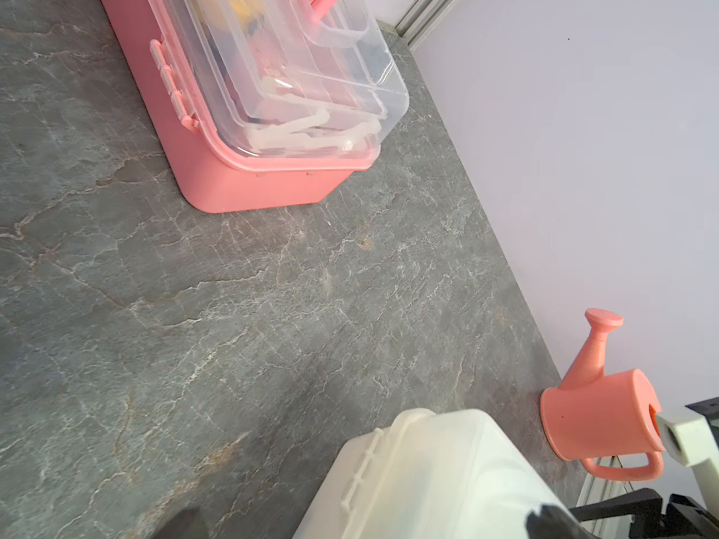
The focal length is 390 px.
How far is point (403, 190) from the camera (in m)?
0.485
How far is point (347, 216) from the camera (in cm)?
39.8
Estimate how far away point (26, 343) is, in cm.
19.8
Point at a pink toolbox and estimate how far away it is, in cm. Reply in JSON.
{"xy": [267, 75], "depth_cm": 21.2}
